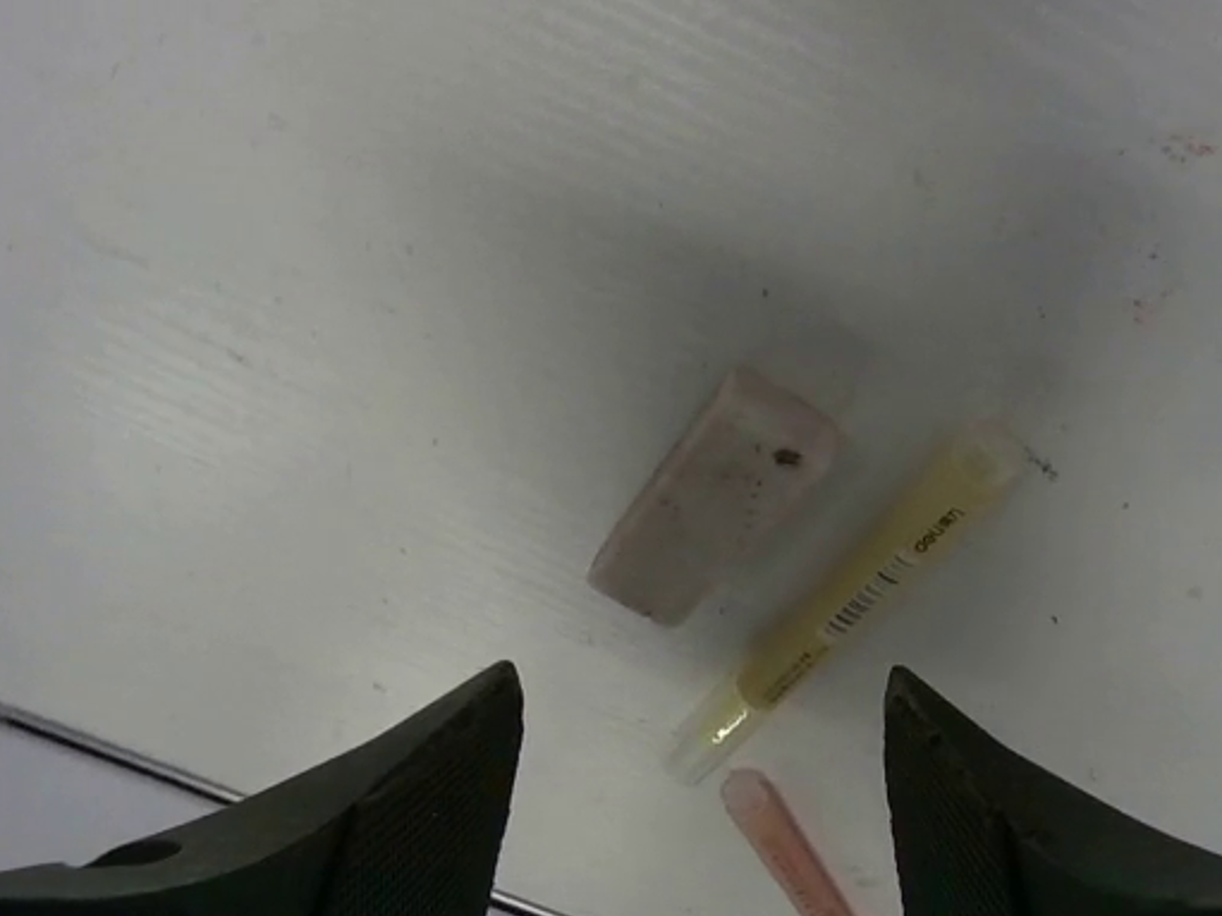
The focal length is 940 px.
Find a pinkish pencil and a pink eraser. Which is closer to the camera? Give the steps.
Pinkish pencil: at (807, 883), depth ~ 25.9 cm
Pink eraser: at (716, 493), depth ~ 15.6 cm
Depths: 15.6 < 25.9
Closer to the camera: pink eraser
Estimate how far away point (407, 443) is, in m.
0.179
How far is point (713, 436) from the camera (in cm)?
14.8
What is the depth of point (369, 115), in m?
0.133
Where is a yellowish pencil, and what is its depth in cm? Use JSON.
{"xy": [847, 603], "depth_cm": 17.2}
